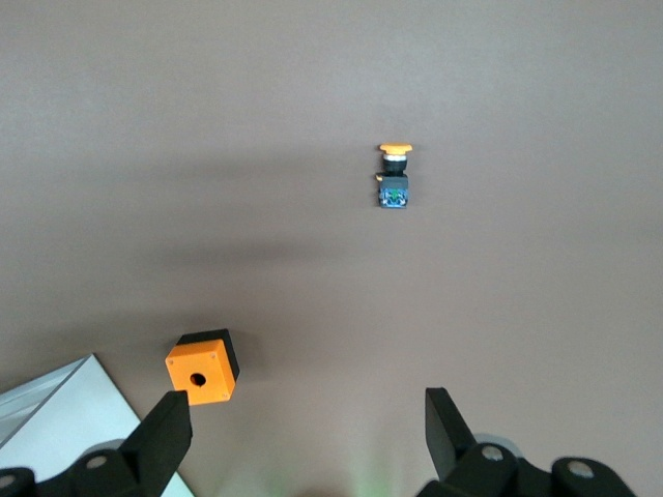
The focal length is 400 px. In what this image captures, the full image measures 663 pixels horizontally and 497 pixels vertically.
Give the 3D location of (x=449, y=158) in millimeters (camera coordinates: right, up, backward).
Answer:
(145, 115, -503)

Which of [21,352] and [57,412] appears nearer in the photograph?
[57,412]

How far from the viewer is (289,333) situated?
0.583m

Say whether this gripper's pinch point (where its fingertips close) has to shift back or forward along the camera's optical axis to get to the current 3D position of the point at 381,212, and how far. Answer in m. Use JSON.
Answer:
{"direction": "forward", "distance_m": 0.362}

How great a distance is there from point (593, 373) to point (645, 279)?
0.159 metres

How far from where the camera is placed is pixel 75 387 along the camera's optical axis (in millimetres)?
534

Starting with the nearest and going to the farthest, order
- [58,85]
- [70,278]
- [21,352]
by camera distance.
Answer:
[58,85] < [70,278] < [21,352]

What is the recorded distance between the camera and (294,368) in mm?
601

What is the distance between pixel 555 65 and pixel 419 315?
356 mm

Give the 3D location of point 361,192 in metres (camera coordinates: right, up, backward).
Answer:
(0.035, 0.075, -0.518)

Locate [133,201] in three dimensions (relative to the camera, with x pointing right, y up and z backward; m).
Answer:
(-0.264, 0.064, -0.525)

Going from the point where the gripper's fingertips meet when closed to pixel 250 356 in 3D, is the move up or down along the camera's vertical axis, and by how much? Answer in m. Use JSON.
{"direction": "down", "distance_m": 0.099}

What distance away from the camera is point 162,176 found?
514mm

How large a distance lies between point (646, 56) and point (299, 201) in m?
0.443

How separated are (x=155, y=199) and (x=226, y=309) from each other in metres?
0.177

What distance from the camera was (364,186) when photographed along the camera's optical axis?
51.6cm

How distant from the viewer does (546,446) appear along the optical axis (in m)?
0.643

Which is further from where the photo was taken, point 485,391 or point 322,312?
point 485,391

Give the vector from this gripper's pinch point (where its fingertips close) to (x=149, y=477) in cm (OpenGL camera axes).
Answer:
(-4.4, -0.8, 4.5)

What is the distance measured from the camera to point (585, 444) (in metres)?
0.641

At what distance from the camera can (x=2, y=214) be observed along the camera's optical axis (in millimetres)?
532

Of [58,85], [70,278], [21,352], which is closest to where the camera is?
[58,85]

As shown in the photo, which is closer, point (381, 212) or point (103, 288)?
point (381, 212)

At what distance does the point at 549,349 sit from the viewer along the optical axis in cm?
58.7

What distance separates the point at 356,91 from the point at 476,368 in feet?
1.403

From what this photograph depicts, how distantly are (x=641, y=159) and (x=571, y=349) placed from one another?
0.908 feet

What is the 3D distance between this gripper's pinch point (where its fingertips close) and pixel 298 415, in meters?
0.509
